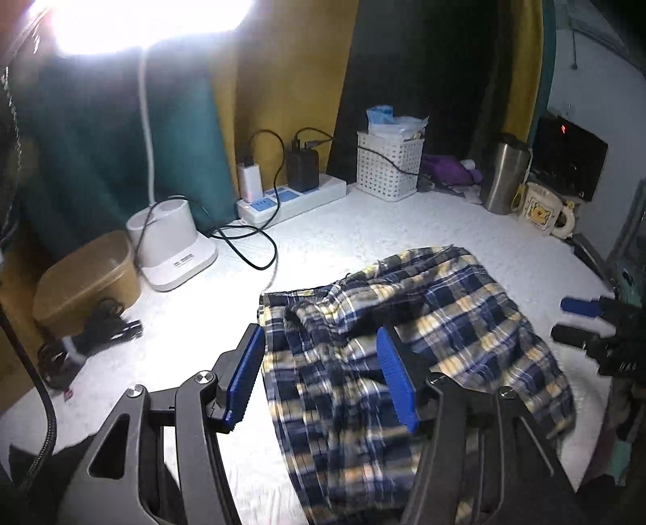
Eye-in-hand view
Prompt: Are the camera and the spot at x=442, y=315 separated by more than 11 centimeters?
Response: yes

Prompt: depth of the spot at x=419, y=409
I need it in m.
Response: 0.065 meters

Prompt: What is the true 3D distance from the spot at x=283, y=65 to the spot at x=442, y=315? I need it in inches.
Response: 14.6 inches

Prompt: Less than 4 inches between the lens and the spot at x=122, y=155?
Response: no

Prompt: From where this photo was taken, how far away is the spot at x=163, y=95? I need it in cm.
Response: 16.4 centimeters

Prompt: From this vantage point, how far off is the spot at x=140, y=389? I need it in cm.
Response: 6.2 centimeters

